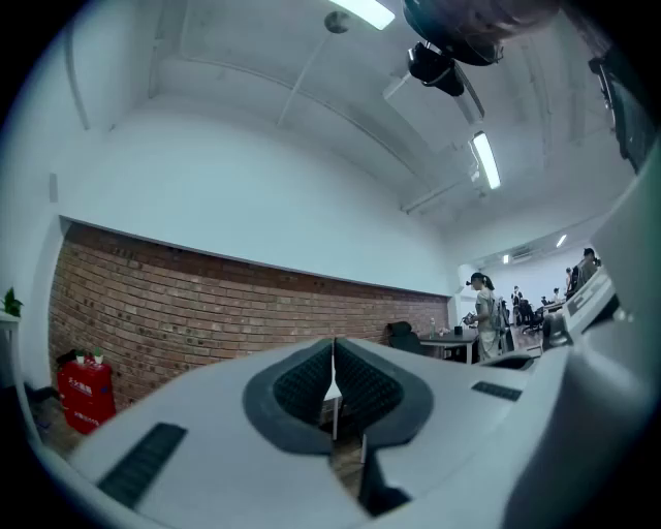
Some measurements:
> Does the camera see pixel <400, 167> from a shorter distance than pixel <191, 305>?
No
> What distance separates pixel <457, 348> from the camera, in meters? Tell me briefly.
Around 1.5 m.
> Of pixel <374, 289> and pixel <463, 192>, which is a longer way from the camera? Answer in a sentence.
That's pixel <463, 192>.
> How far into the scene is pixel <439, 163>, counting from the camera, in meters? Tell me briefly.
Roughly 1.9 m.
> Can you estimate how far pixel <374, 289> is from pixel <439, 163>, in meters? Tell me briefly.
About 2.2 m.
